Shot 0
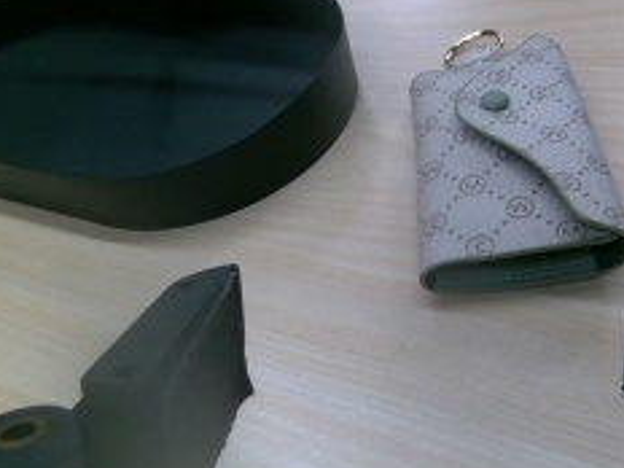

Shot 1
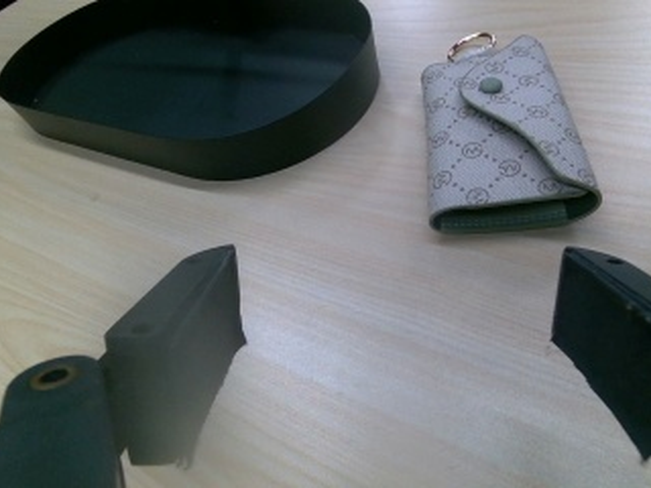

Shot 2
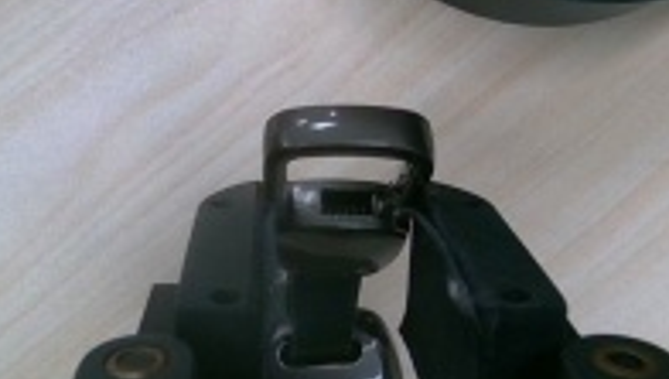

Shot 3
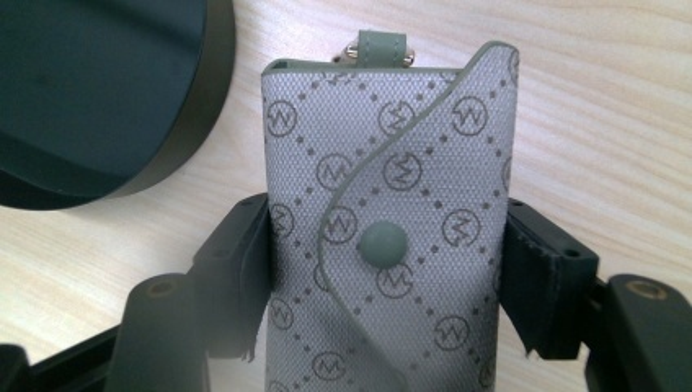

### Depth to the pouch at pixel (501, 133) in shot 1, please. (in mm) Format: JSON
{"value_mm": 182}

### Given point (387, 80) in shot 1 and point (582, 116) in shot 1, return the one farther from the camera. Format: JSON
{"value": "point (387, 80) in shot 1"}

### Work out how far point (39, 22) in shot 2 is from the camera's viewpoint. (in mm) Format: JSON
{"value_mm": 177}

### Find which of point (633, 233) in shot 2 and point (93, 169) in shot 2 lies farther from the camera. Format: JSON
{"value": "point (633, 233) in shot 2"}

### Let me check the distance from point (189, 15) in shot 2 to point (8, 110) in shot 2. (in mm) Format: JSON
{"value_mm": 51}

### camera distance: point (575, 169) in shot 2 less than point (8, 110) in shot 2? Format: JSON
{"value": false}

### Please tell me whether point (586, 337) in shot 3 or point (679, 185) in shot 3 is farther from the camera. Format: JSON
{"value": "point (679, 185) in shot 3"}

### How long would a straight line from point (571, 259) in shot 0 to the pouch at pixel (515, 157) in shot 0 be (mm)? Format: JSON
{"value_mm": 38}

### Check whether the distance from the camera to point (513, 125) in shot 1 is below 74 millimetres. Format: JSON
{"value": false}

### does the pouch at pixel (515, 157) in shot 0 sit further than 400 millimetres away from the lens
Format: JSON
{"value": false}

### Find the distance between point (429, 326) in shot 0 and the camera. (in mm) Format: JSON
{"value_mm": 182}

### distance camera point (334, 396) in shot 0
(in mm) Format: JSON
{"value_mm": 175}

